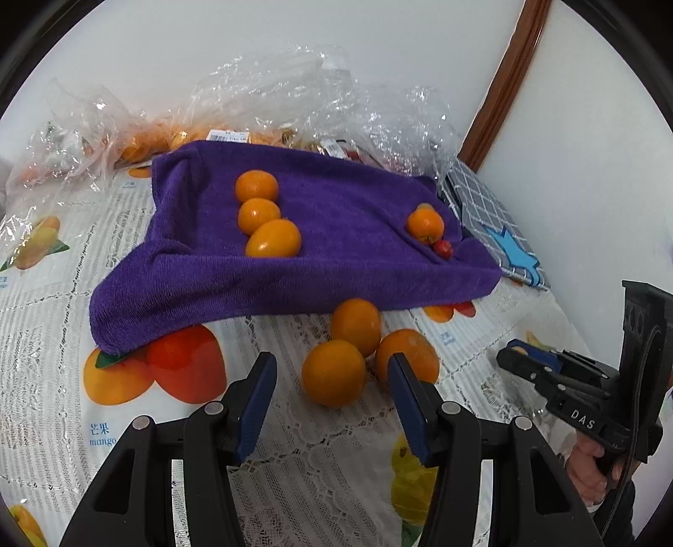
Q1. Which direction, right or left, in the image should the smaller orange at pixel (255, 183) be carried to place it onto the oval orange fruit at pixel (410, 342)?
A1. right

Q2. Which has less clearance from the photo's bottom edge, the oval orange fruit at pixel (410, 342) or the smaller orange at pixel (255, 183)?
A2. the oval orange fruit

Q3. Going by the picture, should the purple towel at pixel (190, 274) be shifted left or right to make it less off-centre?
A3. right

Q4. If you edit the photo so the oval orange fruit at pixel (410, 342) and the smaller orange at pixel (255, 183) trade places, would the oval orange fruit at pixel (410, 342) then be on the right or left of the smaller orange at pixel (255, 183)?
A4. left

